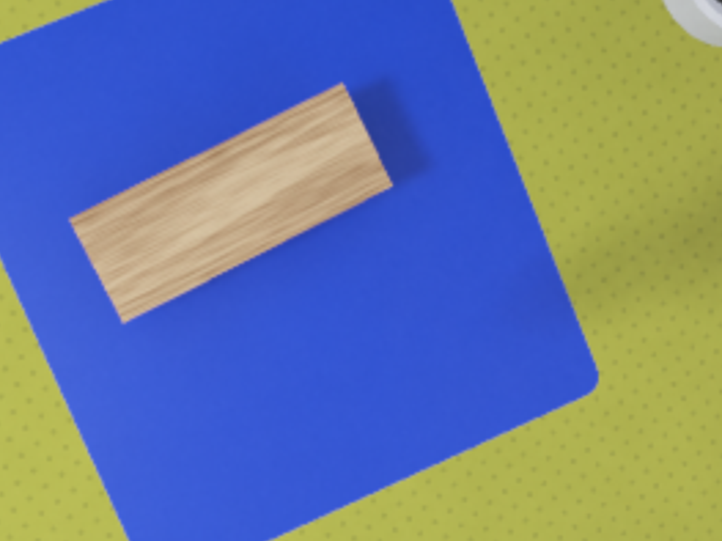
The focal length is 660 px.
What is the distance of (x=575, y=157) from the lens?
0.41 metres

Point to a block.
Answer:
[231,201]

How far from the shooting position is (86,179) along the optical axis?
33.5 centimetres

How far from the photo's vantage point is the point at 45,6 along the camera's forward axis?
0.33 meters

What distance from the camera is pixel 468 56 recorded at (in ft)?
1.28

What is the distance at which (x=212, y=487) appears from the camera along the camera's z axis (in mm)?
350

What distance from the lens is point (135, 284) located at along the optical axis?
305 millimetres

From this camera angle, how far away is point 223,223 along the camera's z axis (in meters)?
0.32
